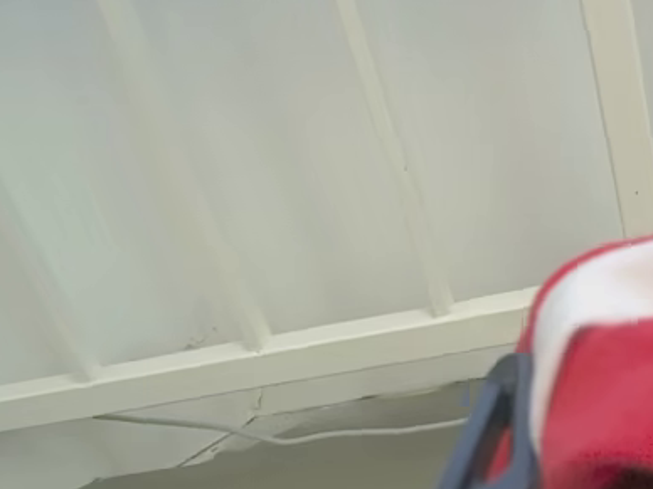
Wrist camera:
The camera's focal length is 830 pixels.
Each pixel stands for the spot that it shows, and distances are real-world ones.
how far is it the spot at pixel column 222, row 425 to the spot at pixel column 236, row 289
33 cm
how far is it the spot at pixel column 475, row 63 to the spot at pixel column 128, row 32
37 cm
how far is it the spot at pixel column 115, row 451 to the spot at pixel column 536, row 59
72 cm
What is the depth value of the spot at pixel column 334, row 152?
102 cm
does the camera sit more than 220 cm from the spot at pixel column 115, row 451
no
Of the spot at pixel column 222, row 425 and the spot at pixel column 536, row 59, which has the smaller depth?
the spot at pixel column 536, row 59
